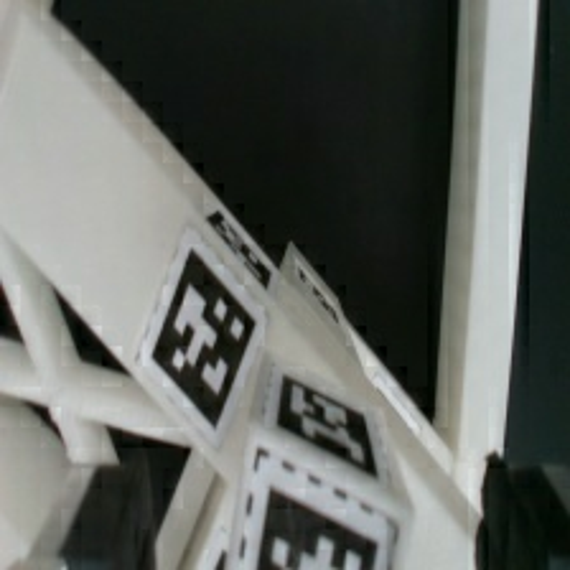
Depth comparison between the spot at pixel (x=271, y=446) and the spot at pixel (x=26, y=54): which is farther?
spot at pixel (x=26, y=54)

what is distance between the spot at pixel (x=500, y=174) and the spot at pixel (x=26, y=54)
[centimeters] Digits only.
17.4

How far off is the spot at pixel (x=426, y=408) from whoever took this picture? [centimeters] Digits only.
21.7

